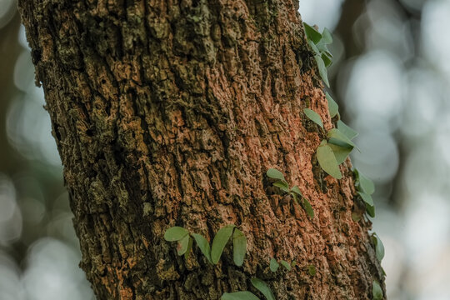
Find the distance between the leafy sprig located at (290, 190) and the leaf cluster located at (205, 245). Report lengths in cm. 10.6 cm
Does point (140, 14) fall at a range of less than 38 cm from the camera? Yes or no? No
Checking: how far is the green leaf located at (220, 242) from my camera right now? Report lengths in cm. 52.3 cm
